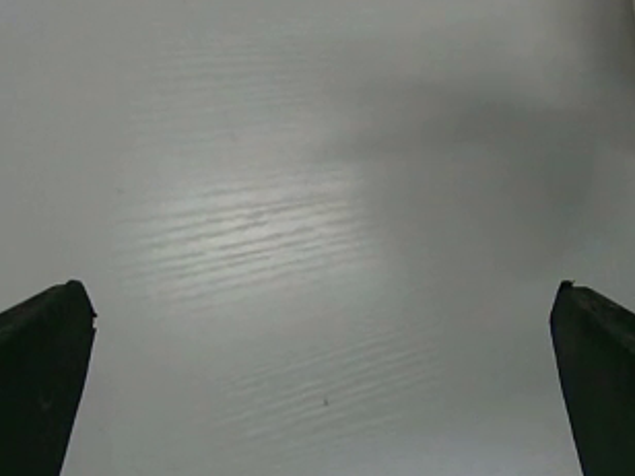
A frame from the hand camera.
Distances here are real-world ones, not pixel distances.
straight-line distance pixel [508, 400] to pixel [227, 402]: 14.6 cm
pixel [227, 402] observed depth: 35.6 cm
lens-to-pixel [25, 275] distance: 33.1 cm
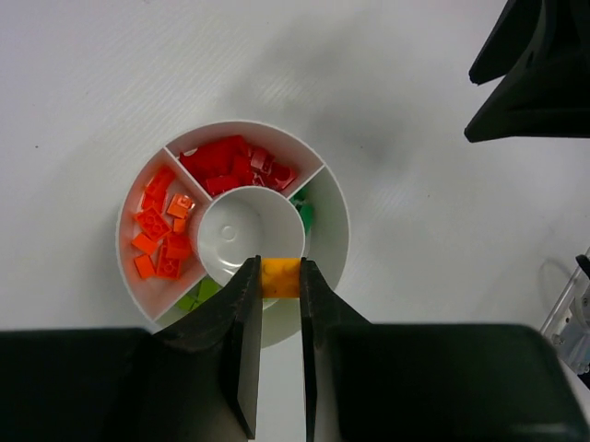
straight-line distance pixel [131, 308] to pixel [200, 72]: 20.5 cm
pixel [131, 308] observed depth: 28.9 cm
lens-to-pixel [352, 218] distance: 35.8 cm
